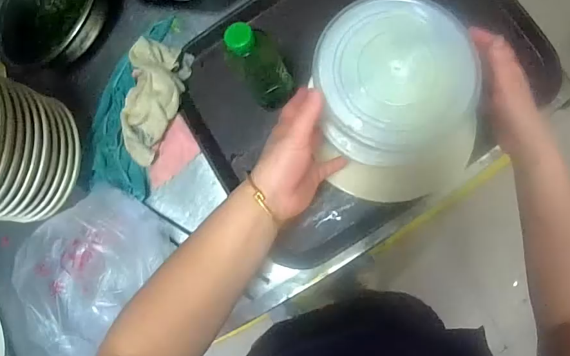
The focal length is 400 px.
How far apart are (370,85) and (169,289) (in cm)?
27.3

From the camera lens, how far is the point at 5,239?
658 mm

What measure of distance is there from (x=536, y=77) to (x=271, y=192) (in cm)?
45.5

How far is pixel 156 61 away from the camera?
589 millimetres

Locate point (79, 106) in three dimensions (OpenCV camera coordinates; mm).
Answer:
(-381, -127, 655)

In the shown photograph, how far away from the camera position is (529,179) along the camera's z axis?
34.1 centimetres

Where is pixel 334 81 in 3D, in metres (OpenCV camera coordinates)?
(0.050, -0.097, 0.387)

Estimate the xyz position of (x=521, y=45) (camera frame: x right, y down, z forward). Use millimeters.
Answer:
(368, -202, 512)

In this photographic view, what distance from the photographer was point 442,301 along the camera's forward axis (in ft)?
4.096

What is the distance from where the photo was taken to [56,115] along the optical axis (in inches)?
20.55

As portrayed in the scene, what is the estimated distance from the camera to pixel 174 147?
60.4 centimetres

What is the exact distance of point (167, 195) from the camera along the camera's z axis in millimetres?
615

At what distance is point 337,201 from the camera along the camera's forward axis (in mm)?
573

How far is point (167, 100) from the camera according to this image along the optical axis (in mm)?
571

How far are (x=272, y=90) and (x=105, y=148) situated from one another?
302 millimetres

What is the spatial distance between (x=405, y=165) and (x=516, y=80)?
212 mm
